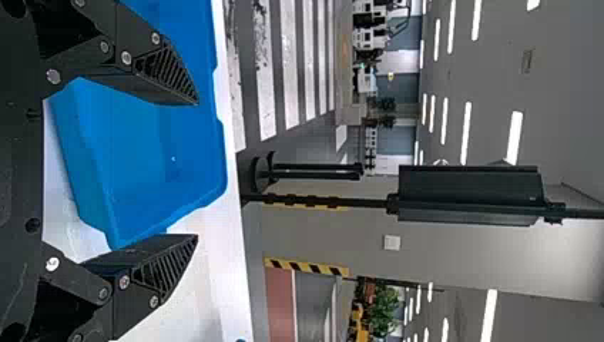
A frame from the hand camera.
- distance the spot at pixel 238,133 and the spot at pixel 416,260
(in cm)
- 177.6 cm
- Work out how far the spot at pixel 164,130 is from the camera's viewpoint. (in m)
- 0.476 m
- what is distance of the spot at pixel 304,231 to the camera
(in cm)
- 275.0 cm
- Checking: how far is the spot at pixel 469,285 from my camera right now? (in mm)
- 2481 mm
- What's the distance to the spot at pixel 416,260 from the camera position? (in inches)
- 100.1 in
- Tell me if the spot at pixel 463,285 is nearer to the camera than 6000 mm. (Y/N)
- Y
